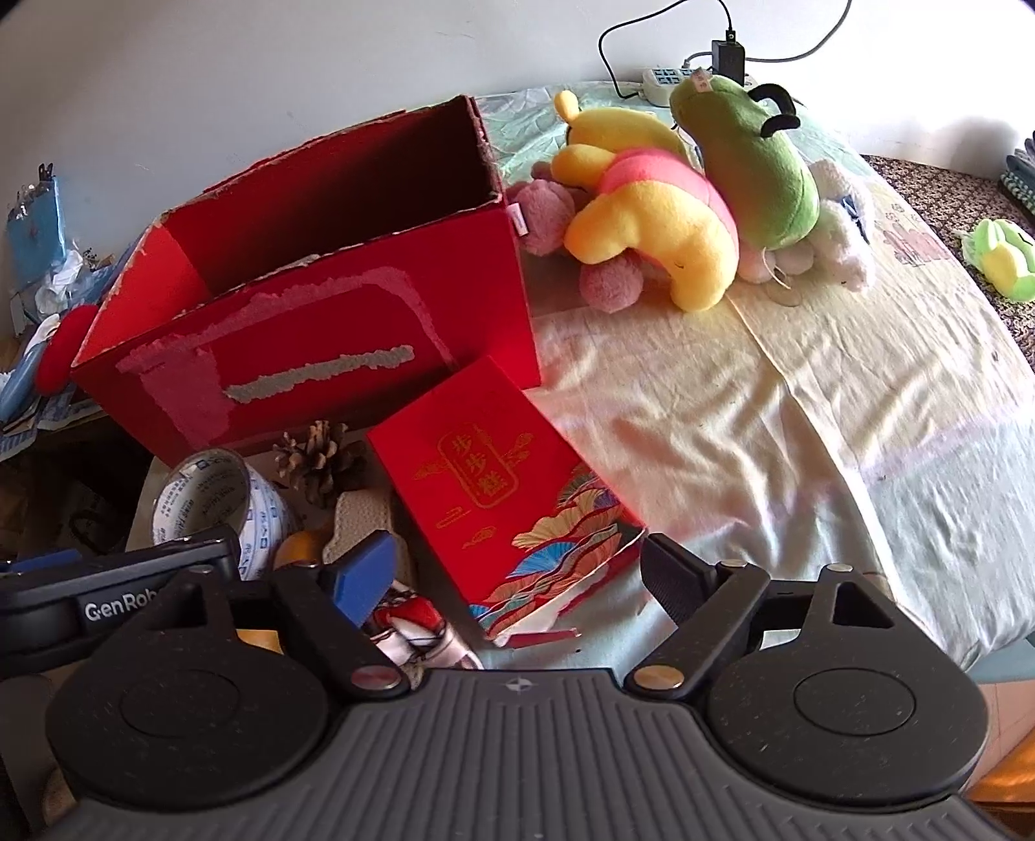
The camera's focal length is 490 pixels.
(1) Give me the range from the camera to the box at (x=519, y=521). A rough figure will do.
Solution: 7 in.
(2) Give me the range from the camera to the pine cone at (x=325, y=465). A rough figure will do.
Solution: 9 in.
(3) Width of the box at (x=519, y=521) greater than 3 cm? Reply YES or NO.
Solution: YES.
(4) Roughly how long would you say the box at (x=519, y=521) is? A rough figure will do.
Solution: 5 in.
